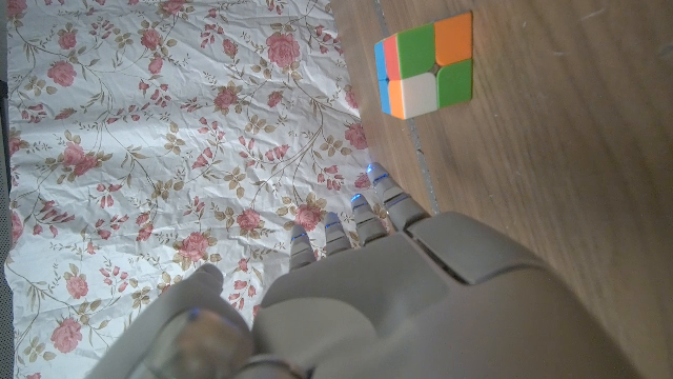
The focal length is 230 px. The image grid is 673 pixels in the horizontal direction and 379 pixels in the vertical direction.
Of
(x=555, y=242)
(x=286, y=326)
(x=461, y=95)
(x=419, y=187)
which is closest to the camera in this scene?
(x=286, y=326)

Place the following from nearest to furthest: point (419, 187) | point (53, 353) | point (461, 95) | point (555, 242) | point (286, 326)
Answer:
point (286, 326) → point (555, 242) → point (461, 95) → point (419, 187) → point (53, 353)

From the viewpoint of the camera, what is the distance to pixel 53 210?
1.753 feet

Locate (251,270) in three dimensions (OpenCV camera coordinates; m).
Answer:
(-0.166, 0.142, 0.489)

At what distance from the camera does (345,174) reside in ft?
1.66

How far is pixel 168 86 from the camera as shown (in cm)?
55.6

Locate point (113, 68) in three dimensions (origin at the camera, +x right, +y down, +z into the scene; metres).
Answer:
(-0.526, -0.281, 0.564)

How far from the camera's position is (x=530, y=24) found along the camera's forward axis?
127 millimetres

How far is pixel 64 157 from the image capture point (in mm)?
546

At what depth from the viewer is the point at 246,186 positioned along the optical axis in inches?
20.48

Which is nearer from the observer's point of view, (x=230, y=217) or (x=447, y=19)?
(x=447, y=19)

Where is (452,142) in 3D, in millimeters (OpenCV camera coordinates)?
(127, -51, 246)

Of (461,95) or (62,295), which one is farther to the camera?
(62,295)

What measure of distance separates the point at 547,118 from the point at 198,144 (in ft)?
1.95

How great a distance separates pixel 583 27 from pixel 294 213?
0.46 meters

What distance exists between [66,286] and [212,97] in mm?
508

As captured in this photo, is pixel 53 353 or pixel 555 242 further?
pixel 53 353

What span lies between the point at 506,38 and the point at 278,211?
44.2 centimetres

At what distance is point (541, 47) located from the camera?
0.407ft

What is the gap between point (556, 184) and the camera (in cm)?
13.6

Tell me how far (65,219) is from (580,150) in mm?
846

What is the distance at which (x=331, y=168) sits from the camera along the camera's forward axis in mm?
510

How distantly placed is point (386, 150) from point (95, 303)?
71.3 centimetres
